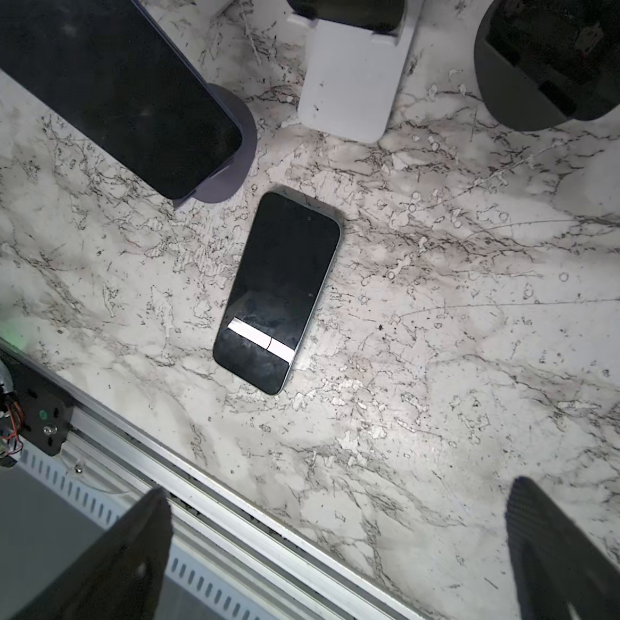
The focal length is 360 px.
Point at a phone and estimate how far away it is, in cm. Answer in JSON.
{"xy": [295, 236], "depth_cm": 27.3}
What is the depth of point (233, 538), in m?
0.343
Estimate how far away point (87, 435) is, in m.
0.376
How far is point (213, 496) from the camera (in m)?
0.342
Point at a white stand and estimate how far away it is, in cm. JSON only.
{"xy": [355, 58], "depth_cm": 25.0}
